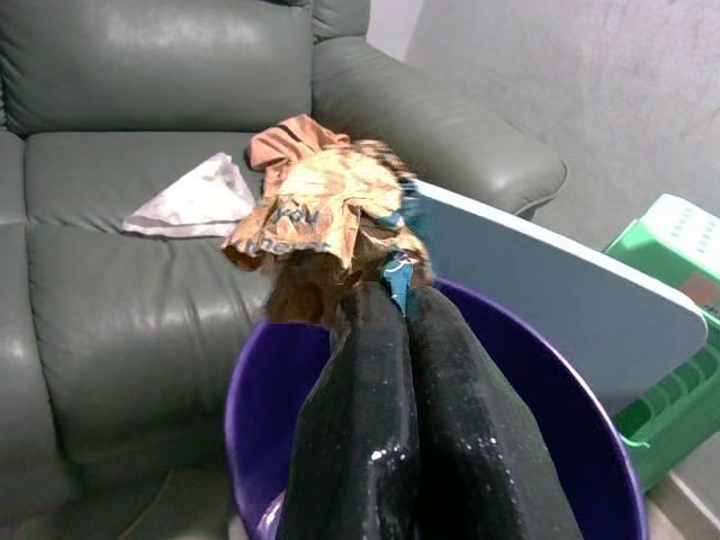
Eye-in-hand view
Between the spot at [291, 483] and the spot at [608, 133], the nearer to the camera turns out to be the spot at [291, 483].
Of the spot at [491, 126] and the spot at [79, 422], the one in front from the camera's view is the spot at [79, 422].
Of the spot at [340, 213] and the spot at [234, 413], the one sitting further away is the spot at [234, 413].
The estimated depth of the spot at [316, 213] from the camera is 109 millimeters.
In the real scene, the spot at [316, 213] and the spot at [291, 483] are separated by 64 millimeters, point to point.
